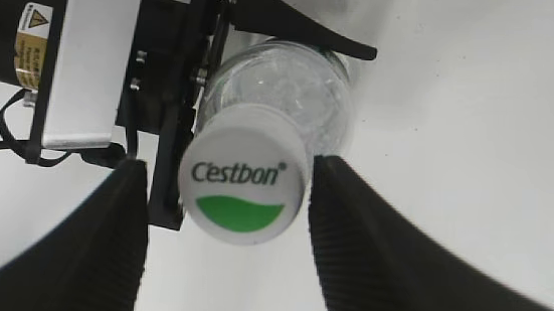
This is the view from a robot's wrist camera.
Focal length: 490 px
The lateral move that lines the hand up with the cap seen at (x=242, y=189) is 0.1 inches to the right.
